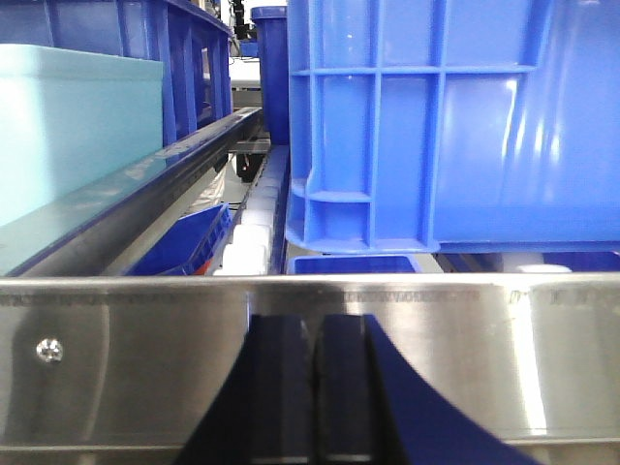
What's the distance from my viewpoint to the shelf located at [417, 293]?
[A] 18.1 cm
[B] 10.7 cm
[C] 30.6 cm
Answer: [A] 18.1 cm
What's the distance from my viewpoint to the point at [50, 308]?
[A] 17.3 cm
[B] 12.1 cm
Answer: [A] 17.3 cm
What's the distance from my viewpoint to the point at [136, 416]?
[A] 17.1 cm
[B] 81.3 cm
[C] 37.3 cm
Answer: [A] 17.1 cm
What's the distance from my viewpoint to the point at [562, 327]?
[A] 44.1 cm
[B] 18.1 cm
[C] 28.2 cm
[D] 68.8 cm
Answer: [B] 18.1 cm
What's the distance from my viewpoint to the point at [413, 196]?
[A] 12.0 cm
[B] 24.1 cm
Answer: [B] 24.1 cm
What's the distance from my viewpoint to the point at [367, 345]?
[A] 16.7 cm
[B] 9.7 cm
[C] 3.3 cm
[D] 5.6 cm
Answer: [B] 9.7 cm
